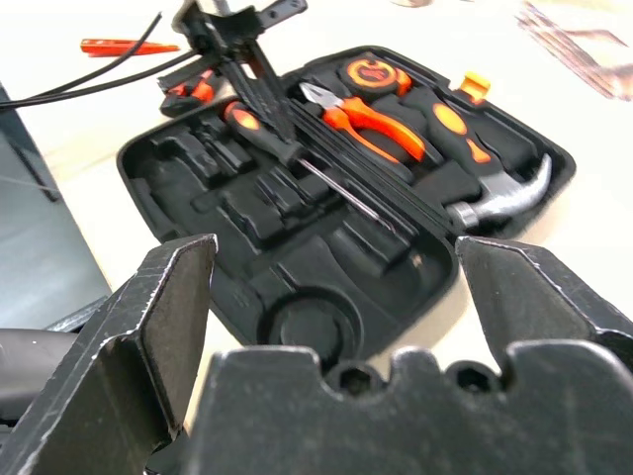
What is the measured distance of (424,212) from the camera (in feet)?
0.869

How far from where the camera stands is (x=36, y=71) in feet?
1.330

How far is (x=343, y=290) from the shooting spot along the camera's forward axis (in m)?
0.233

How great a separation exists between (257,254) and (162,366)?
0.661ft

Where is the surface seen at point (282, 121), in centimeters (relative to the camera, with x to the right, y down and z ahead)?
(-2.4, -8.7, 30.4)

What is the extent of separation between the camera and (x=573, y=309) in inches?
2.40

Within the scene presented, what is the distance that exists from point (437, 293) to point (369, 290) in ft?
0.129

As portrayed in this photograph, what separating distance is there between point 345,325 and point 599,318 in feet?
0.565

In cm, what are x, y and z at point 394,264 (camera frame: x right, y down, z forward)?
(5.2, 2.0, 25.2)

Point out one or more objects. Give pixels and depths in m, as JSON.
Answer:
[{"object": "orange-and-black-handled screwdriver", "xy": [297, 158], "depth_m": 0.296}]

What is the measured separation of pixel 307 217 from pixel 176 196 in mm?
102

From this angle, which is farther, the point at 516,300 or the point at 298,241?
the point at 298,241

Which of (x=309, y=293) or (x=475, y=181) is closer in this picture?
(x=309, y=293)

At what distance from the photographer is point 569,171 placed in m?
0.282

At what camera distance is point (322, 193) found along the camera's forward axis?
279 mm

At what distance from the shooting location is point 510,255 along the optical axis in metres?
0.078

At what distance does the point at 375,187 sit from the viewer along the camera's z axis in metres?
0.276

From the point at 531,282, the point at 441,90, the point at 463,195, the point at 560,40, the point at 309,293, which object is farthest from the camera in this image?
the point at 560,40
